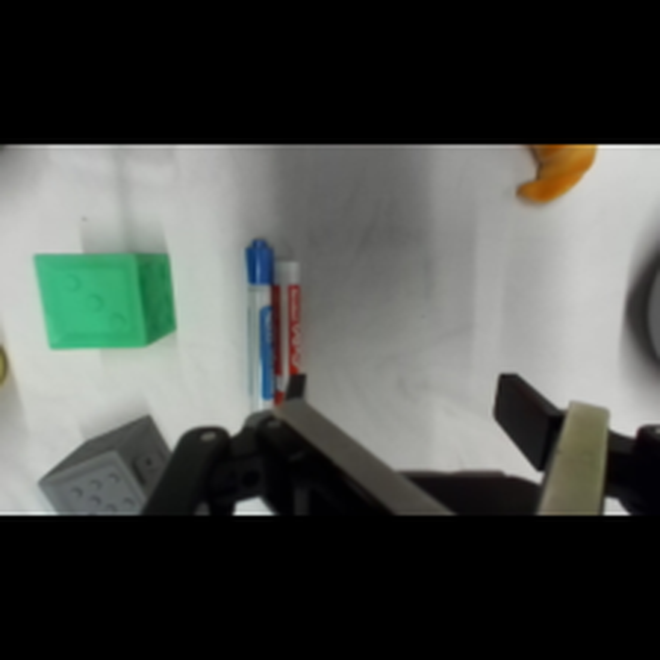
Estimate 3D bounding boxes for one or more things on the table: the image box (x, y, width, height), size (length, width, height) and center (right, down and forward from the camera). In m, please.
1. green block: [35, 253, 142, 98], [0.059, 0.054, 0.050], [-0.137, -0.021, 0.230] m

